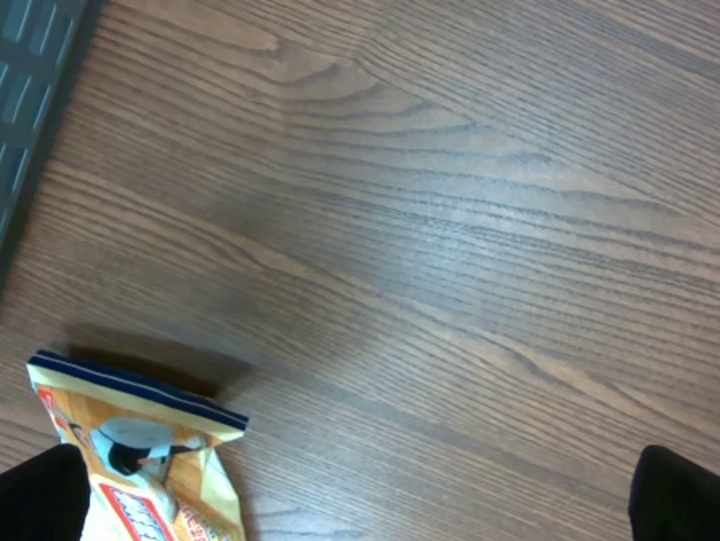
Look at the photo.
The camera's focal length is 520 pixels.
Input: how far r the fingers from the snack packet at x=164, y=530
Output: The gap from the gripper tips to the snack packet at x=164, y=530 is around 10.5 inches.
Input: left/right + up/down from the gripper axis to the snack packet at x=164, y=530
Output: In the tool frame, pointing the fingers straight at the snack packet at x=164, y=530 calls for a shift of 4.4 inches left and 7.7 inches down.
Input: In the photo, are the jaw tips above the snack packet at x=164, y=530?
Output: Yes.
